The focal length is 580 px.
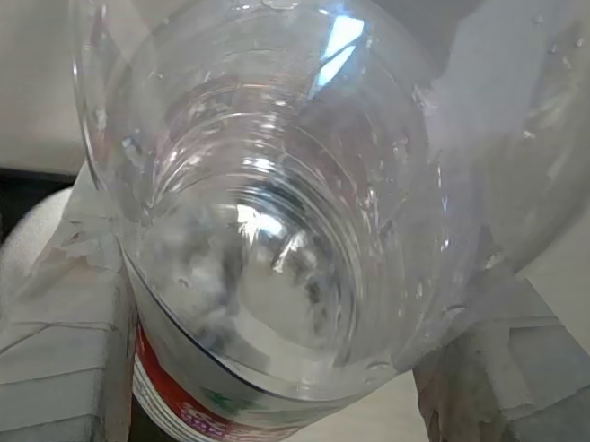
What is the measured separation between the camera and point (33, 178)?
0.956ft

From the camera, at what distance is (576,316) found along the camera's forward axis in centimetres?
31.1

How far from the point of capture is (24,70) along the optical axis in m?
0.323

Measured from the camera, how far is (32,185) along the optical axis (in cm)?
29.0

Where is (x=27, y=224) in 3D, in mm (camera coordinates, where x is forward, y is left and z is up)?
(273, 134, -2)

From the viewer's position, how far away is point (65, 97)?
0.320m

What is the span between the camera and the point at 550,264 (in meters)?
0.323

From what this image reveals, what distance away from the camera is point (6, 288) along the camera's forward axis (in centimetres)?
25.3

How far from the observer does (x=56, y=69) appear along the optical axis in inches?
12.89

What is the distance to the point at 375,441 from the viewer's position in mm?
267
